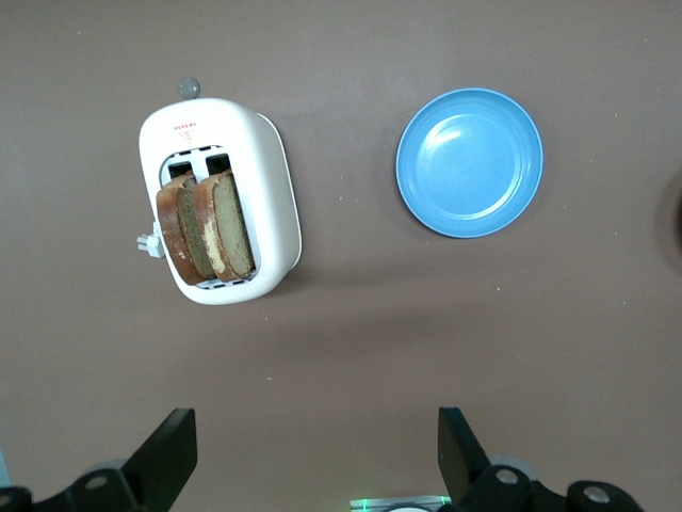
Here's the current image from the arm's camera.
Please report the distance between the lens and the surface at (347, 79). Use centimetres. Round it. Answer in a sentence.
The depth of the surface at (347, 79) is 56 centimetres.
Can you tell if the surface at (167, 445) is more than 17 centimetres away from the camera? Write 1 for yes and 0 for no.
0
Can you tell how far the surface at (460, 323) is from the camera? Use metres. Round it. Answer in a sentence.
In camera coordinates, the surface at (460, 323) has a depth of 0.63 metres.
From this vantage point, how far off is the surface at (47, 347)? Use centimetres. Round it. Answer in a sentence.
Measured from the camera, the surface at (47, 347) is 65 centimetres away.
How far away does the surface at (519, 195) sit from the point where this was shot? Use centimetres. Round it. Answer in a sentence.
Measured from the camera, the surface at (519, 195) is 57 centimetres away.
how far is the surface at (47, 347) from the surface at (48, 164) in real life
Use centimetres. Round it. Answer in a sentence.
As the crow flies, the surface at (48, 164) to the surface at (47, 347) is 29 centimetres.
